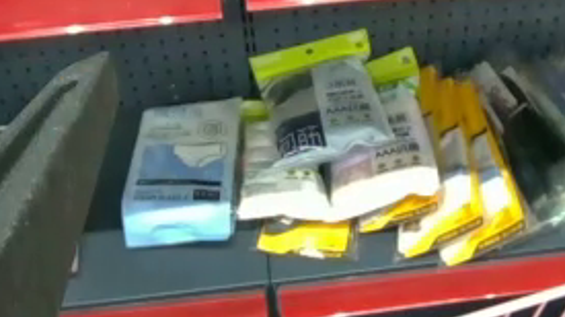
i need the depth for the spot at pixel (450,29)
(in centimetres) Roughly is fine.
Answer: Around 87 centimetres
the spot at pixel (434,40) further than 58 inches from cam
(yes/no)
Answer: No
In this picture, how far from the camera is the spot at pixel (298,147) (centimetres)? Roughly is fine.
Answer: Around 76 centimetres
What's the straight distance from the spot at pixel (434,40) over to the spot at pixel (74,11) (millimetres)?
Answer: Around 583 millimetres
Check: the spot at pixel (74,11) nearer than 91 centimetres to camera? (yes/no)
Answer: Yes
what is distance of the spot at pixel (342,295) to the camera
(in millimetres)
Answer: Around 754 millimetres
